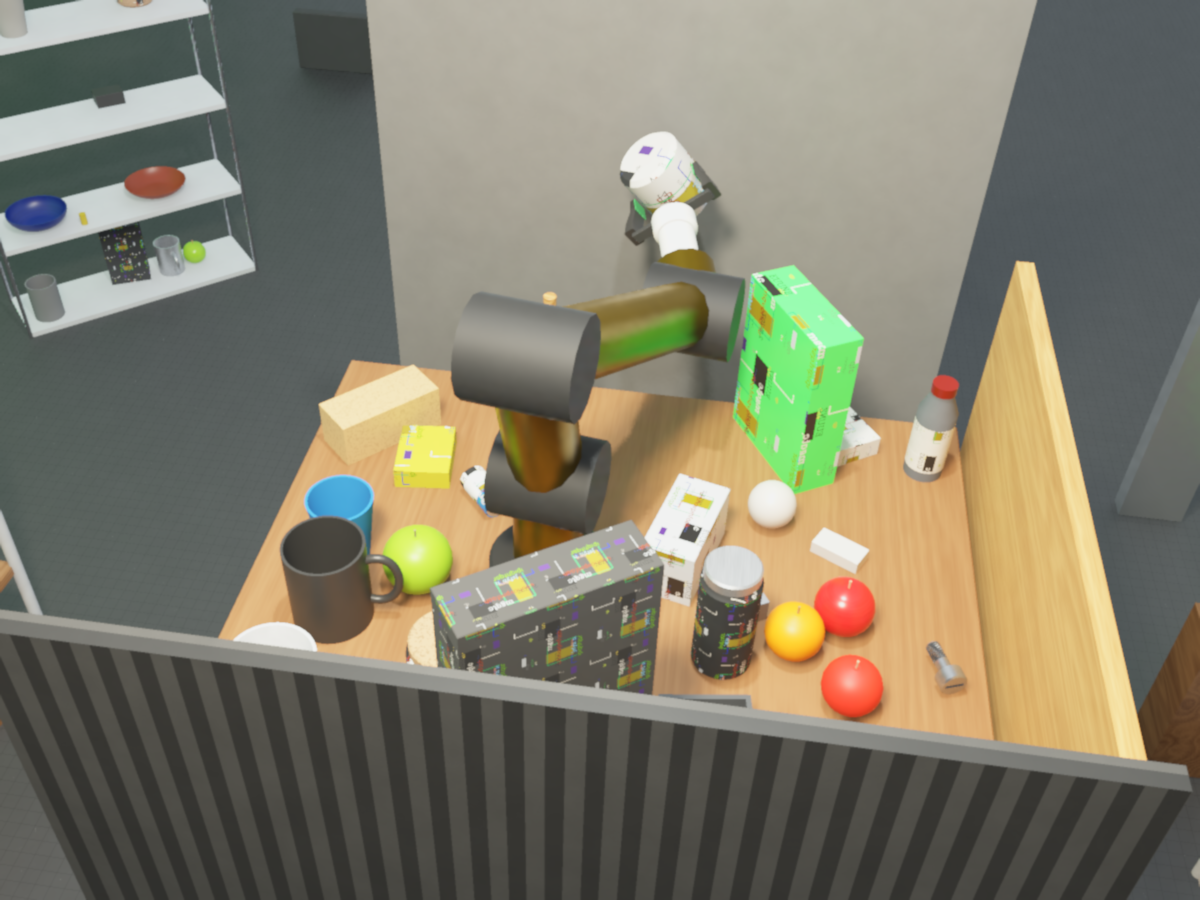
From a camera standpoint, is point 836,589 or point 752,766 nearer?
point 752,766

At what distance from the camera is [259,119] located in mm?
4015

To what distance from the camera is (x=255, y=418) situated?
289.9cm

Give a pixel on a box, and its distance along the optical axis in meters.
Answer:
(688, 534), 1.362 meters

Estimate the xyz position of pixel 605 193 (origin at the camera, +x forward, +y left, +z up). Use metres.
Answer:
(1.752, -0.008, 0.362)

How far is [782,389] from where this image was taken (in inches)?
58.26

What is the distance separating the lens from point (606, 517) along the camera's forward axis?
1483 millimetres

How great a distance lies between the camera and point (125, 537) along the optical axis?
259.9cm

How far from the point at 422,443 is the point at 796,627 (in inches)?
20.62

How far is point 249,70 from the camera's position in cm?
428.3

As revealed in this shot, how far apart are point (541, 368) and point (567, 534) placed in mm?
294

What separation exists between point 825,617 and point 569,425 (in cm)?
36.7

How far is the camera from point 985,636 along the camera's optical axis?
55.57 inches

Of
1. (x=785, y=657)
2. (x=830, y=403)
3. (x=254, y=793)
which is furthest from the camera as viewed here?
(x=830, y=403)

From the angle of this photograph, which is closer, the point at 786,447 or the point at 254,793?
the point at 254,793

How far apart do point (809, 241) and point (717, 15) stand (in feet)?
1.150

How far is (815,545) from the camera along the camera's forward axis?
144.0 cm

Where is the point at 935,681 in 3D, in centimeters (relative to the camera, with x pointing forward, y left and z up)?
(130.0, -35.1, -24.3)
